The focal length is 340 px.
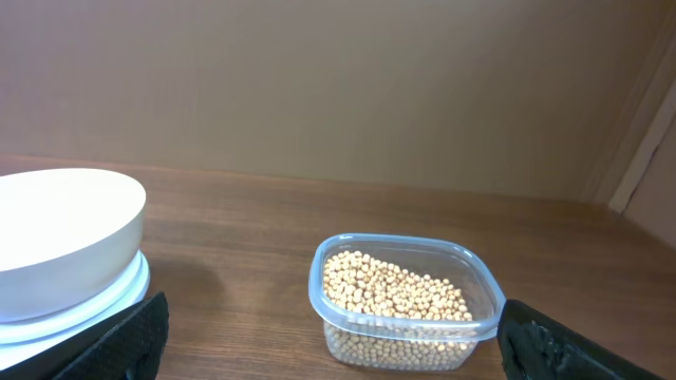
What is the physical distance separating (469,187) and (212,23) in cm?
52.2

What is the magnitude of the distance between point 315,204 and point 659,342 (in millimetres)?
436

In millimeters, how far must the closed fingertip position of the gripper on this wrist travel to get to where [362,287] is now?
204

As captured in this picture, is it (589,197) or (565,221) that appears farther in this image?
(589,197)

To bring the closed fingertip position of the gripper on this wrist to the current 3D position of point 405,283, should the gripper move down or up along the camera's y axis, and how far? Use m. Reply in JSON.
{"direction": "down", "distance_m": 0.054}

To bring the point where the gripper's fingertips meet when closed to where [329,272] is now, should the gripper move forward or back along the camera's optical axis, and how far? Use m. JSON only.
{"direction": "forward", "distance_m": 0.205}

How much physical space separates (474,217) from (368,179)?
19.6cm

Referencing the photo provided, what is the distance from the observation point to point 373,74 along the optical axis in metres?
0.556

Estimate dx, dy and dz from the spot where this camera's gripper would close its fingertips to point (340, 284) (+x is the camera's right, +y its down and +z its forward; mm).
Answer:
(5, 45, 192)

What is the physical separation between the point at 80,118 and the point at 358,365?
2.007 feet

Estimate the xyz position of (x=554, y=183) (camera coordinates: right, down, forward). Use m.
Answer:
(0.413, -0.012, 0.640)

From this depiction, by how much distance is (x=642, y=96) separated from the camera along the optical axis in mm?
568

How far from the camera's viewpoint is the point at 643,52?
538mm

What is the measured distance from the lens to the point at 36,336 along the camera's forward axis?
25.5cm

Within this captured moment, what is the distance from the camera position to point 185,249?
1.355 feet

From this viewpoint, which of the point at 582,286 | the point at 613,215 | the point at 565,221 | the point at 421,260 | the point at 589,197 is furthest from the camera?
the point at 589,197

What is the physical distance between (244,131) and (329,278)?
0.385 metres

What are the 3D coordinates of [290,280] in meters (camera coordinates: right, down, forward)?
(-0.048, 0.101, 0.382)

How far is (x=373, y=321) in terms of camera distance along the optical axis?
24.4 centimetres

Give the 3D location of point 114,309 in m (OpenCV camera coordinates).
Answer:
(-0.190, 0.104, 0.292)

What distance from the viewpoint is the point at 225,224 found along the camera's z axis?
0.472 metres

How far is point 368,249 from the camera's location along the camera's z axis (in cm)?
34.1

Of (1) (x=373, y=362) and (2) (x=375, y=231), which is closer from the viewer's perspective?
(1) (x=373, y=362)

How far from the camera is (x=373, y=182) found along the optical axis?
2.103 feet

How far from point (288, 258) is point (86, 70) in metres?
0.466

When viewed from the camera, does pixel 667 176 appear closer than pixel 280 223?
No

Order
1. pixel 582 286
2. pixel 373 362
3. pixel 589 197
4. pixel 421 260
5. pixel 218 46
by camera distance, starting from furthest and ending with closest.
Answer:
pixel 589 197 → pixel 218 46 → pixel 582 286 → pixel 421 260 → pixel 373 362
